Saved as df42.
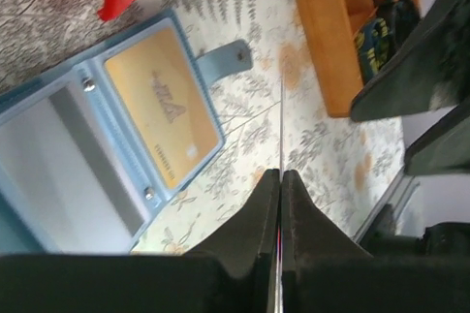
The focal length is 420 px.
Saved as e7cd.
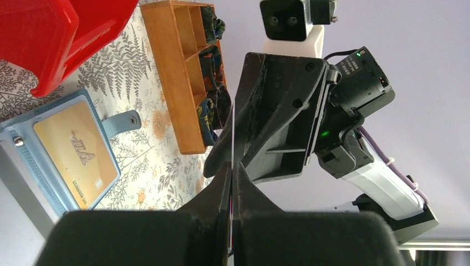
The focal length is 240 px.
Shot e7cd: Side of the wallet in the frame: left.
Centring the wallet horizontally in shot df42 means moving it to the right.
